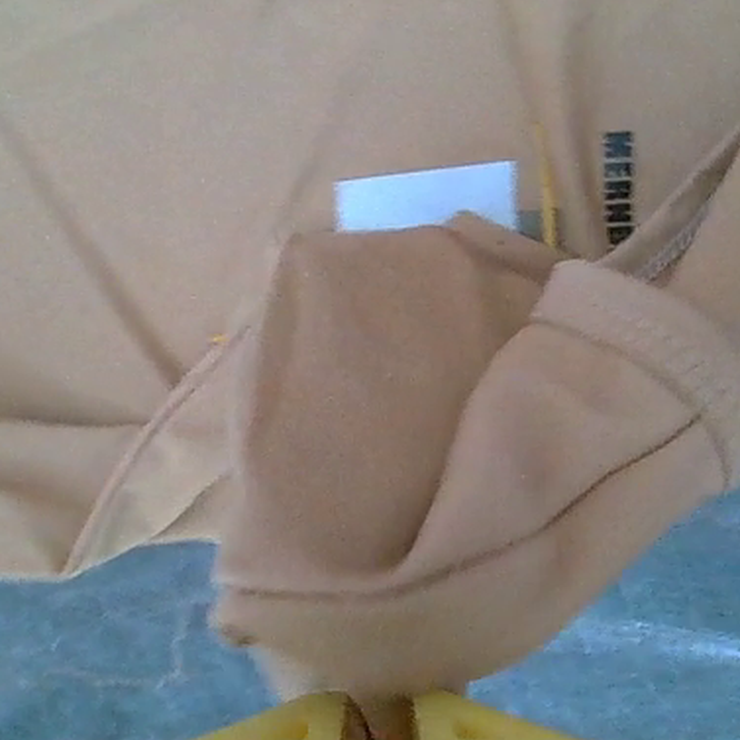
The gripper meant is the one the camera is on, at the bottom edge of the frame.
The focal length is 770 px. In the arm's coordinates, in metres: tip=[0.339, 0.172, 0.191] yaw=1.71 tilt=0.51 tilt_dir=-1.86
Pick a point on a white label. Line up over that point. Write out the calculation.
White label: at (385, 203)
Where the gripper would land: (382, 725)
Offset right in the picture ≈ -0.081 m
Offset up in the picture ≈ 0.069 m
Picture right, in the arm's axes = (cos(yaw), sin(yaw)) = (cos(1.71), sin(1.71)) = (-0.139, 0.990)
Picture up, in the arm's axes = (-sin(yaw), cos(yaw)) = (-0.990, -0.139)
Move = offset right · picture right + offset up · picture up = -0.081 · (-0.139, 0.990) + 0.069 · (-0.990, -0.139) = (-0.057, -0.090) m
New position = tip + move = (0.339, 0.172) + (-0.057, -0.090) = (0.282, 0.082) m
Distance to move = √((-0.057)² + (-0.090)²) = 0.107 m
Lined up before the move (within 0.02 m)? 0.107 ≥ 0.02, so no
